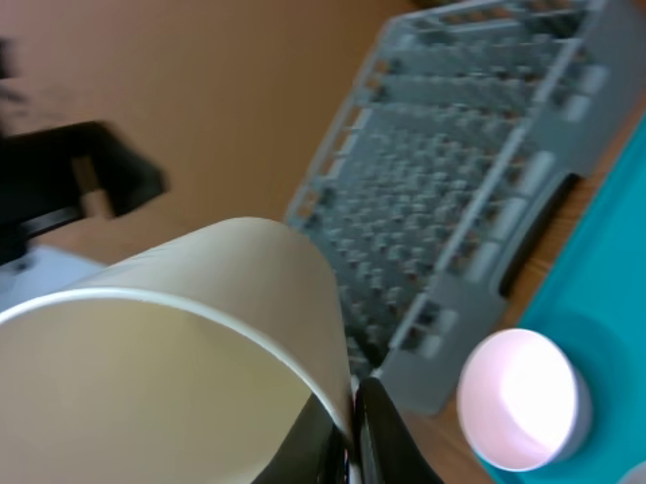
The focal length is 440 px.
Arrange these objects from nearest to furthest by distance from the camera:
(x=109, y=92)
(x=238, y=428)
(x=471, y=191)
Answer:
(x=238, y=428) < (x=471, y=191) < (x=109, y=92)

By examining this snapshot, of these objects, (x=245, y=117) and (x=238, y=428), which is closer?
(x=238, y=428)

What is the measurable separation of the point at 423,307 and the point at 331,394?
0.388m

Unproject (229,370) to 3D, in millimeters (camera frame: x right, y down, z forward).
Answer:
(-30, 42, 145)

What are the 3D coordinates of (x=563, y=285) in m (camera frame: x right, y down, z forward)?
(0.239, 0.043, 0.418)

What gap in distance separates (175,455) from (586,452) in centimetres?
36.2

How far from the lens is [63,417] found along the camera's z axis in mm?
108

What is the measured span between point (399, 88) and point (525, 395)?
602 millimetres

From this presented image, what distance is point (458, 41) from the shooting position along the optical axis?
0.689 m

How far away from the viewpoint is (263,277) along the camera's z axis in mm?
94

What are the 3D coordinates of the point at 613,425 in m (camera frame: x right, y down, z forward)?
(0.234, 0.149, 0.337)

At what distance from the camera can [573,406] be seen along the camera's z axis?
12.68 inches

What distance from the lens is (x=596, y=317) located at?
0.379 metres

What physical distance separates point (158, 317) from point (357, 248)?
0.625m

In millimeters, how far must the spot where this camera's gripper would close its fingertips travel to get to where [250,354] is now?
62

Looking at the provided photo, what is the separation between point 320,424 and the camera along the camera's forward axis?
0.071 meters

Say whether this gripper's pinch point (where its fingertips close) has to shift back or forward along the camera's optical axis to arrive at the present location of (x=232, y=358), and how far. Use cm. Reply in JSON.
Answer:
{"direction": "forward", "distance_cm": 5.3}

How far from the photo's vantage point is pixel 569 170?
1.427 ft

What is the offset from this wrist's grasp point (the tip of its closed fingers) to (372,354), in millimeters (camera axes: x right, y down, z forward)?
(59, 111, 467)

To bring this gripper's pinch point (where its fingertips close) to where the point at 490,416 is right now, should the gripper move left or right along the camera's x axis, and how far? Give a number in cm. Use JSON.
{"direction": "right", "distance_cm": 15.6}

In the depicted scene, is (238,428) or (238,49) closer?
(238,428)

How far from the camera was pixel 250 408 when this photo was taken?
138mm

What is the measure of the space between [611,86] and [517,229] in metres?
0.167

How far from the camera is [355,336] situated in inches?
23.94

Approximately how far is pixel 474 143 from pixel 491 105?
59 millimetres

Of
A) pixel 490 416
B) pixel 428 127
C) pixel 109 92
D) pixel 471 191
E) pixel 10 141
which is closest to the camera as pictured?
pixel 10 141

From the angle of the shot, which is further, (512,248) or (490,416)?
(512,248)
